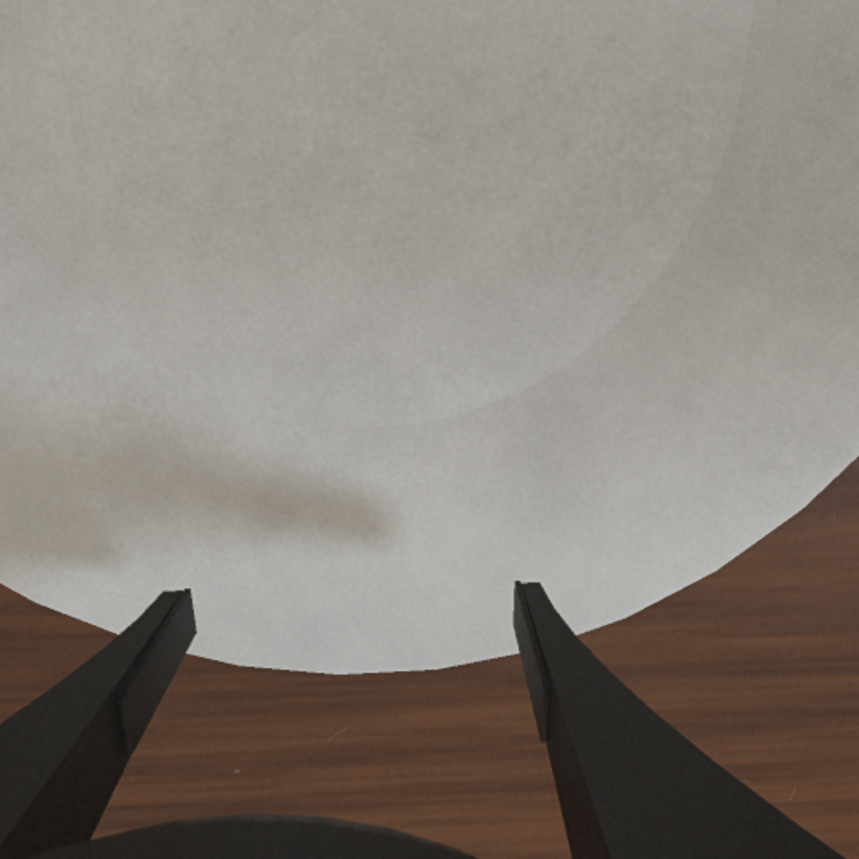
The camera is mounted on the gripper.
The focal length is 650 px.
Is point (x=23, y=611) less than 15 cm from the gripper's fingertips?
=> Yes
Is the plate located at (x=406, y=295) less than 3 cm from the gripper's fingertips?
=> No
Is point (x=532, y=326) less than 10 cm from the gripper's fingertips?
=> Yes
